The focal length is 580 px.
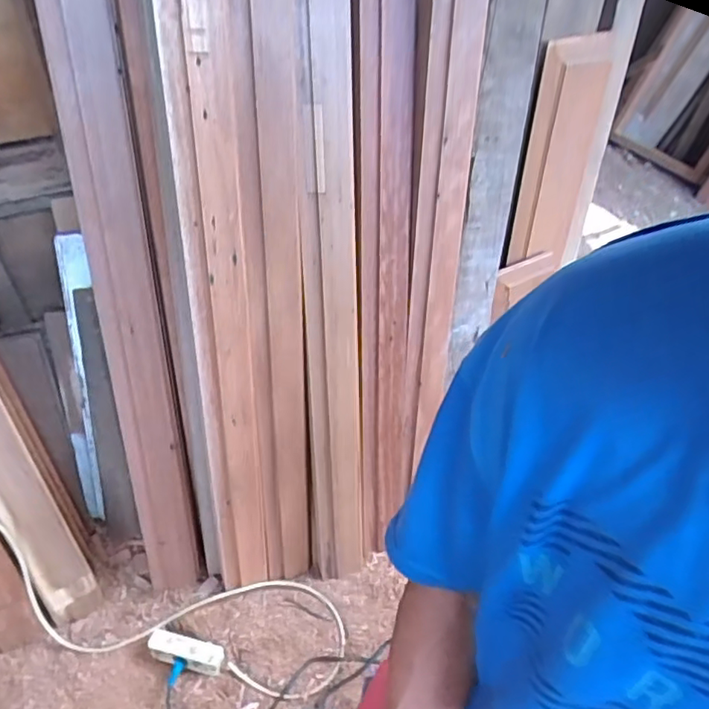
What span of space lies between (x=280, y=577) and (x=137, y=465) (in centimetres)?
44.3

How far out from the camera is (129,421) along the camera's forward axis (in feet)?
3.727

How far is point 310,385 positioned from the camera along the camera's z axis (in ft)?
3.875

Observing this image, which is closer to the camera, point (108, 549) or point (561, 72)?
point (561, 72)

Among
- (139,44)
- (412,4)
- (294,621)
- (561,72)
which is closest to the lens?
(139,44)

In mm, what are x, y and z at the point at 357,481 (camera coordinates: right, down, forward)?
(6, 299, 1355)

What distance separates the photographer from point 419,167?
3.649ft

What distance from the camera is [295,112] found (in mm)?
969

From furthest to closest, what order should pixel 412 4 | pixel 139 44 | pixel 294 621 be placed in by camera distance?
pixel 294 621 > pixel 412 4 > pixel 139 44

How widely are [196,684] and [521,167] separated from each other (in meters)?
1.287

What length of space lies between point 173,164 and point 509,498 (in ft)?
2.568

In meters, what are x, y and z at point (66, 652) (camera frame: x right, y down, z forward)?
(-0.619, 0.641, 1.239)

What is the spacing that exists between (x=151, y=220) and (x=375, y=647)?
1016mm

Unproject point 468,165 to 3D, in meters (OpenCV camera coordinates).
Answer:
(0.222, -0.367, 1.119)

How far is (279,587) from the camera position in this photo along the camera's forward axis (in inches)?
53.71

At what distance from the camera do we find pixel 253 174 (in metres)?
0.974

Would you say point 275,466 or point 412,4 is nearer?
point 412,4

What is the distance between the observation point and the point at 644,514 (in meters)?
0.237

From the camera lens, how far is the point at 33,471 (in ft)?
3.845

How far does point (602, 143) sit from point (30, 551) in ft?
5.242

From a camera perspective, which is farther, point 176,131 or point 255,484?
point 255,484

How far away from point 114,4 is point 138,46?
6.3 cm

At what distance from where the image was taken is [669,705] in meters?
0.262
